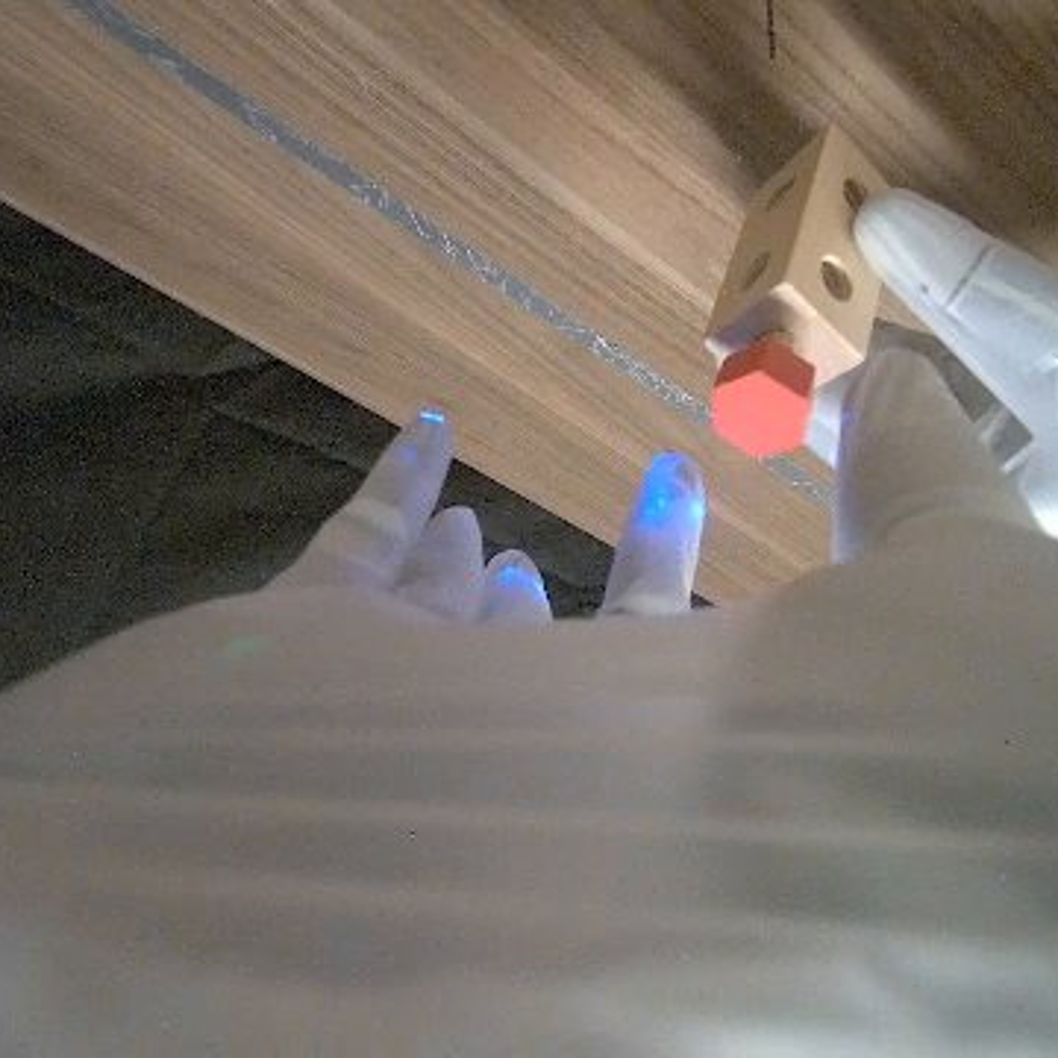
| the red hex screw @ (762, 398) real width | 22 mm |
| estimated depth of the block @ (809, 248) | 148 mm |
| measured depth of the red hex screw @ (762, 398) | 149 mm |
